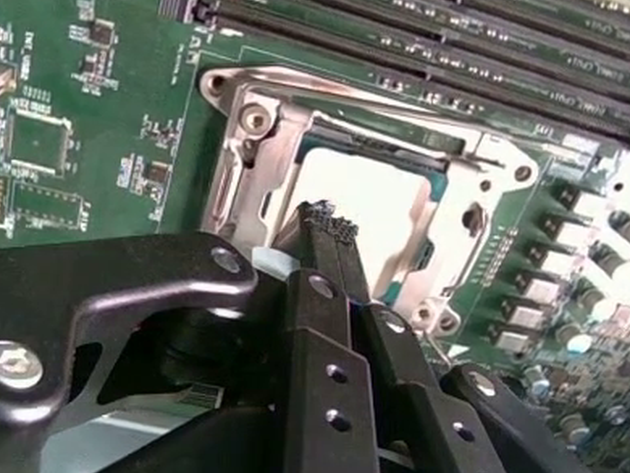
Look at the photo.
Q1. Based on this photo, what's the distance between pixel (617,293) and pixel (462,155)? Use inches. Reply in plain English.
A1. The real-world distance between pixel (617,293) and pixel (462,155) is approximately 3.1 in.

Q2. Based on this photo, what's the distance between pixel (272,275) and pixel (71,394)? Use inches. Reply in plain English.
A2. The real-world distance between pixel (272,275) and pixel (71,394) is approximately 2.0 in.

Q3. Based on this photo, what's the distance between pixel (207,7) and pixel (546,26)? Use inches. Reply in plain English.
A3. The real-world distance between pixel (207,7) and pixel (546,26) is approximately 3.5 in.

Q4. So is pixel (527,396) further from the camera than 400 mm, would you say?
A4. no

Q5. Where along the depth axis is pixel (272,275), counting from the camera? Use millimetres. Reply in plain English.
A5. Seen from the camera, pixel (272,275) lies at a depth of 131 mm.

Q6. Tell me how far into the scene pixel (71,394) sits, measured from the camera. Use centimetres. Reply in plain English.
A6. The distance between the lens and pixel (71,394) is 9.1 cm.

